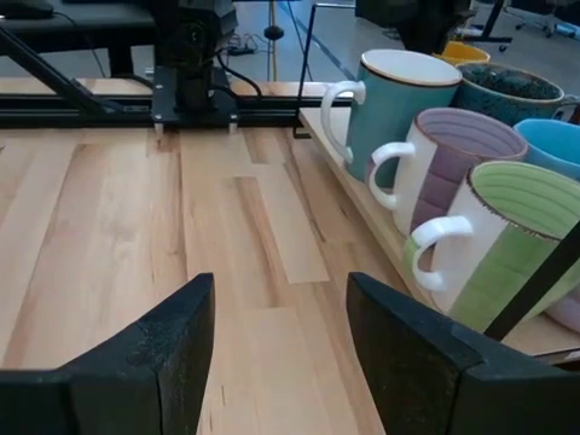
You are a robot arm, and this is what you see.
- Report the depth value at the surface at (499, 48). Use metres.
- About 3.901 metres
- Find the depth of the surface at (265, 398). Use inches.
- About 11.2 inches
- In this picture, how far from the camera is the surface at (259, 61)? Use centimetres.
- About 324.3 centimetres
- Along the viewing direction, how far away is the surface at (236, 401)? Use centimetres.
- About 27.7 centimetres
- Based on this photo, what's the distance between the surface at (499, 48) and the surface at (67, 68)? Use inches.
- About 165.2 inches
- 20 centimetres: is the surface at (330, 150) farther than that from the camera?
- Yes
